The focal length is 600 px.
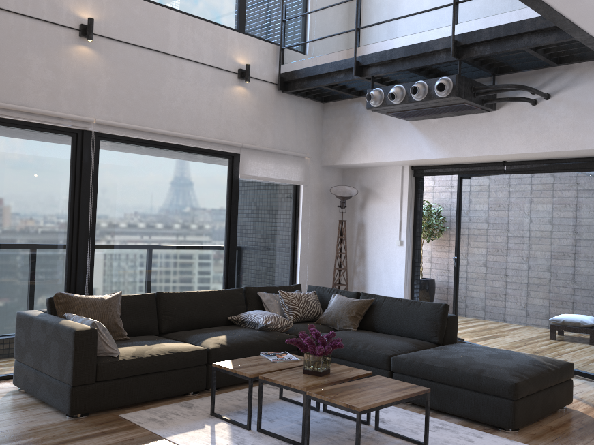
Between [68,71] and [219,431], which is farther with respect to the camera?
[68,71]

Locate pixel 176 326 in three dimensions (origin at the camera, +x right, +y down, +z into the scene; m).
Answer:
(-1.02, 0.89, 5.19)

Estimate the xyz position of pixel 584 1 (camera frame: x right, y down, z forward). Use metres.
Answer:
(1.67, -1.28, 3.46)

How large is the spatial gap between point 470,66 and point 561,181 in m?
1.58

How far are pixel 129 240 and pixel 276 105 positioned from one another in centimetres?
226

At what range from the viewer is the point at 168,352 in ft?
14.4

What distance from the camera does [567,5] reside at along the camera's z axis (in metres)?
3.53

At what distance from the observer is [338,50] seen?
609 cm

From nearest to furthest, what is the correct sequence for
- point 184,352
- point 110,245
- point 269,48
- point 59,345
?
1. point 59,345
2. point 184,352
3. point 110,245
4. point 269,48

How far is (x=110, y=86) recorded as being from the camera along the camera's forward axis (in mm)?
5319

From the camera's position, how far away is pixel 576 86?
5116mm

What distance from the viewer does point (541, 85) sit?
5334mm

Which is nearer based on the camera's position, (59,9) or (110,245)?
(59,9)

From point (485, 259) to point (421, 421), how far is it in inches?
127

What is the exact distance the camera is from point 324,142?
7199 mm

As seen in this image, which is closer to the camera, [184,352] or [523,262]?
[184,352]

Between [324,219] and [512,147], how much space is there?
2.51 m

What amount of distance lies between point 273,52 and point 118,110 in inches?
80.3

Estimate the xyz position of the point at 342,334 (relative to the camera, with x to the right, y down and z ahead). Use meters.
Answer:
(0.39, 0.97, 5.26)

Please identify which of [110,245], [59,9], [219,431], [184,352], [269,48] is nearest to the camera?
[219,431]

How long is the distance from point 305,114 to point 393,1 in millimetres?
1807

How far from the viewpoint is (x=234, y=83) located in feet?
20.6

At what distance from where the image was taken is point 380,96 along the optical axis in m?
5.68
